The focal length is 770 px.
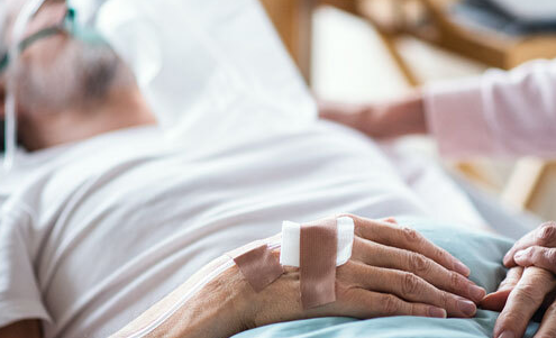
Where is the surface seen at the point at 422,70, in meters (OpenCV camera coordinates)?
(0.47, -0.32, 2.48)

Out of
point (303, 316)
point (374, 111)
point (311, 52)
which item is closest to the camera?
point (303, 316)

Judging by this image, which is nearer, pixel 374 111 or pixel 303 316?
pixel 303 316

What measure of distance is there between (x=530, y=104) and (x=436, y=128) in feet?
0.49

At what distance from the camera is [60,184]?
1.04m

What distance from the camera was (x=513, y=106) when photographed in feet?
4.00

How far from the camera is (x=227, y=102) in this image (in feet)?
3.56

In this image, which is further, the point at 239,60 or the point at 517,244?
the point at 239,60

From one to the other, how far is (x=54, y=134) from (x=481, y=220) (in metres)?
0.69

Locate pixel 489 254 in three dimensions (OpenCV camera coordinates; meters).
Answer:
(0.21, 0.09, 0.78)

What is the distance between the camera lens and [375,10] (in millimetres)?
2065

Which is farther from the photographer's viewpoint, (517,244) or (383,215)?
(383,215)

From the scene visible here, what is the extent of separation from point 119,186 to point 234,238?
21 cm

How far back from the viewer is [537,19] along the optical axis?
168 cm

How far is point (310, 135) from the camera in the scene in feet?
3.66

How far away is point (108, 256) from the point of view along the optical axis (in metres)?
0.91

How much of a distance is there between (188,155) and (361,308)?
17.6 inches

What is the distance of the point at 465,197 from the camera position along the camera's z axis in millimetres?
1362

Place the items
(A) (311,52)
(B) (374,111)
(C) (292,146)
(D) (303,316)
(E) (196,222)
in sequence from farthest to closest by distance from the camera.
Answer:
1. (A) (311,52)
2. (B) (374,111)
3. (C) (292,146)
4. (E) (196,222)
5. (D) (303,316)

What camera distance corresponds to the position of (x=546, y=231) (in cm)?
76

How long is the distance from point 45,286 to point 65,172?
200mm

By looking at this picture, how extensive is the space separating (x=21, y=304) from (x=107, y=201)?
168mm

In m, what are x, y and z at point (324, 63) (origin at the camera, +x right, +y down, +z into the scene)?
(0.14, -0.32, 2.33)
